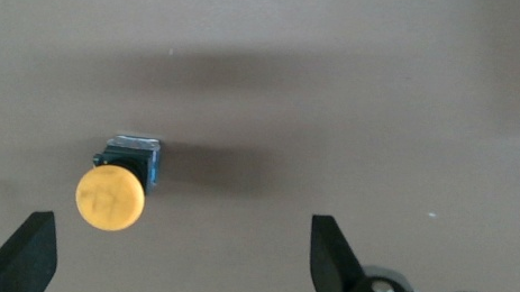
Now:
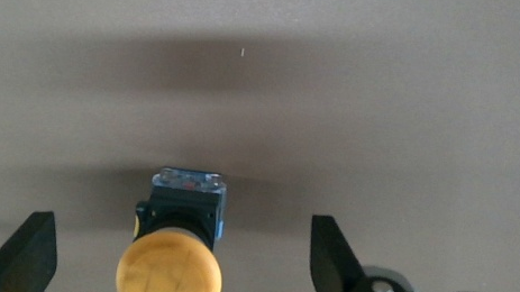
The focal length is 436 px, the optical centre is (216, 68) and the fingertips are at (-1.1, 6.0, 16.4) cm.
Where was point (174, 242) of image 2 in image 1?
[112, 171]
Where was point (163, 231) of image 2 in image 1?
[106, 166]
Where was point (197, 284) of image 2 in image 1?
[126, 198]
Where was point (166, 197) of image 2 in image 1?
[116, 152]
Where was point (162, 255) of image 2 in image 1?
[103, 179]
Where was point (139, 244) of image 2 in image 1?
[90, 173]
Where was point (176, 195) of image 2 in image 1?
[123, 151]
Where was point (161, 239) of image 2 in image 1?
[104, 170]
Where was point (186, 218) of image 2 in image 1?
[126, 162]
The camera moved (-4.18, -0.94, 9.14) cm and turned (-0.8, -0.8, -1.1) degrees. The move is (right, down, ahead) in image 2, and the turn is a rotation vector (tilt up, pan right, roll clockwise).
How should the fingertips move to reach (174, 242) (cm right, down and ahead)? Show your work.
Match in image 1: (112, 171)
Lens distortion: small
Corrected for the turn = (112, 171) rotated by (0.8, 0.8, 1.1) degrees = (117, 162)
Disparity in y = 162 - 242 = -80 px
Pixels from centre = 162 - 68 = 94 px
Depth = (focal length * move down - pixels from centre * move ahead) / disparity = (436 * (-0.94) - 94 * 9.14) / (-80) = (-409.84 - 859.16) / (-80) = -1269 / (-80) = 15.9 cm
Right of the camera = (x - centre x) * depth / focal length = (174 - 216) * 15.9 / 436 = -1.5 cm
Down from the camera = (y - centre y) * depth / focal length = (242 - 68) * 15.9 / 436 = 6.3 cm
From the fingertips = (right, down, depth) - fingertips = (-1.5, 6.3, 15.9) - (-1.1, 6.0, 16.4) = (-0.4, 0.3, -0.5) cm
Between the fingers? yes
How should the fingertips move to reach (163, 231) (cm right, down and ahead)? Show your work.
Match in image 1: (106, 166)
Lens distortion: small
Corrected for the turn = (106, 166) rotated by (0.8, 0.8, 1.1) degrees = (111, 157)
Disparity in y = 157 - 231 = -74 px
Pixels from centre = 157 - 68 = 89 px
Depth = (focal length * move down - pixels from centre * move ahead) / disparity = (436 * (-0.94) - 89 * 9.14) / (-74) = (-409.84 - 813.46) / (-74) = -1223.3 / (-74) = 16.5 cm
Right of the camera = (x - centre x) * depth / focal length = (163 - 216) * 16.5 / 436 = -2.0 cm
Down from the camera = (y - centre y) * depth / focal length = (231 - 68) * 16.5 / 436 = 6.2 cm
From the fingertips = (right, down, depth) - fingertips = (-2.0, 6.2, 16.5) - (-1.1, 6.0, 16.4) = (-0.9, 0.2, 0.1) cm
Between the fingers? yes
